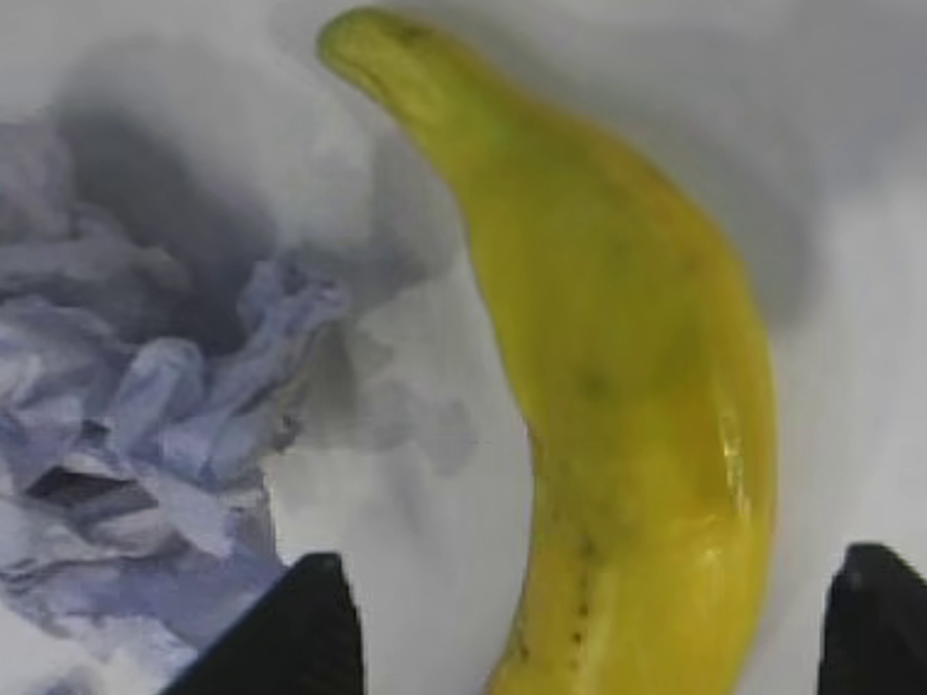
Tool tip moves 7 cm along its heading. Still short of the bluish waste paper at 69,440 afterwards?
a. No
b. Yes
a

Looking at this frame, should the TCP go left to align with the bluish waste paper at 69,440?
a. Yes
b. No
a

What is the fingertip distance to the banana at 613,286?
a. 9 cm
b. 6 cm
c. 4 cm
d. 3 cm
c

